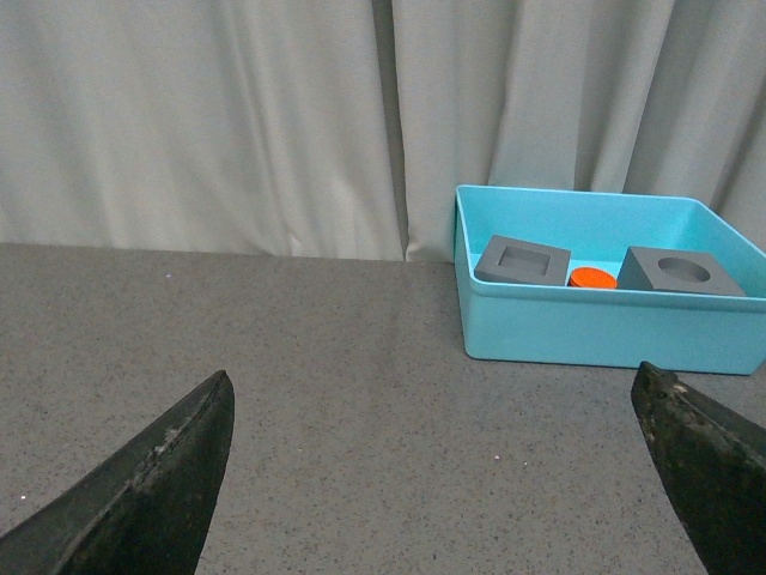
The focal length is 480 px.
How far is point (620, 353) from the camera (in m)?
0.48
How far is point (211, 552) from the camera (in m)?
0.33
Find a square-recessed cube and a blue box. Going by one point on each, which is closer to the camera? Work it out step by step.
Square-recessed cube: at (509, 260), depth ≈ 52.5 cm
Blue box: at (548, 324), depth ≈ 46.7 cm
Depths: 46.7 < 52.5
Answer: blue box
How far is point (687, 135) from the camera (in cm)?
58.5
